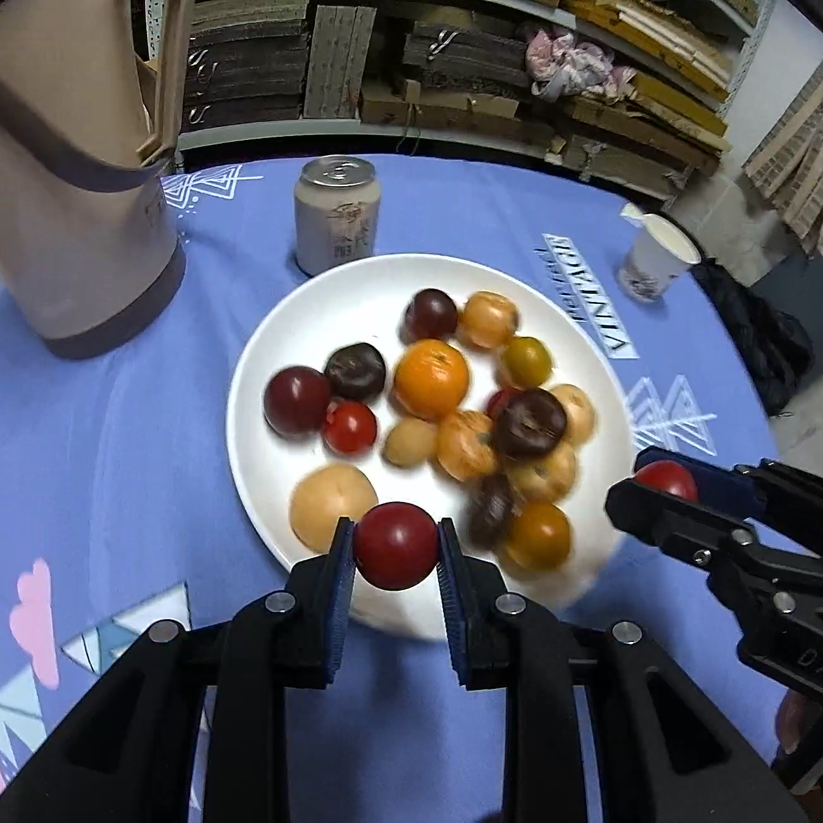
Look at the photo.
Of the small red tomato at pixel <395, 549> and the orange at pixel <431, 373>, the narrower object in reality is the small red tomato.
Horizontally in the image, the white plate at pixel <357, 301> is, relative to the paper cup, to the left.
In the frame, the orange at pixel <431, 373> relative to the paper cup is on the left.
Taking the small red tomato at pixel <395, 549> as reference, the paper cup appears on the right side in the photo.
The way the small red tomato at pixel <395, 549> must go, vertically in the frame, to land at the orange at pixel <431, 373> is up.
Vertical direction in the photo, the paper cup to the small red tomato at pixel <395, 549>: down.
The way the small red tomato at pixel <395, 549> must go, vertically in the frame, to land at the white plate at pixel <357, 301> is up.
